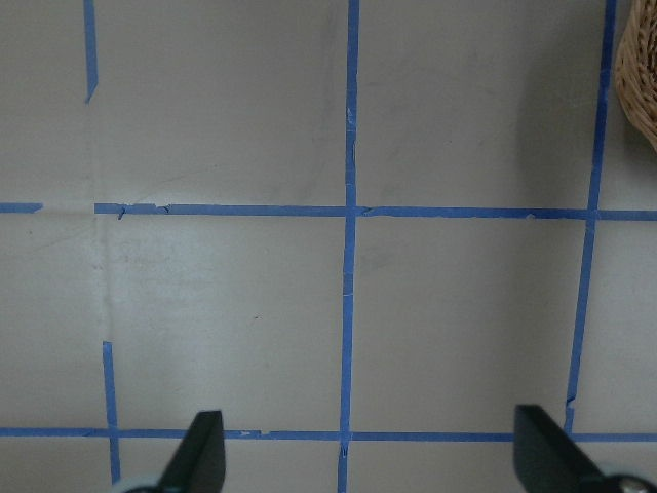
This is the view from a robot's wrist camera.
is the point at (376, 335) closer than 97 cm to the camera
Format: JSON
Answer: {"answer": true}
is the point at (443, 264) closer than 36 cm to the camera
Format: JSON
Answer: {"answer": false}
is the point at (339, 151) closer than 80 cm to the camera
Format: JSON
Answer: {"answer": true}
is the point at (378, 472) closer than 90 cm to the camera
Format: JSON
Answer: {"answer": true}
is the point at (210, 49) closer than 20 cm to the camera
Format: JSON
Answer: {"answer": false}
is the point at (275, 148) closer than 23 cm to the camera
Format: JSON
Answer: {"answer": false}
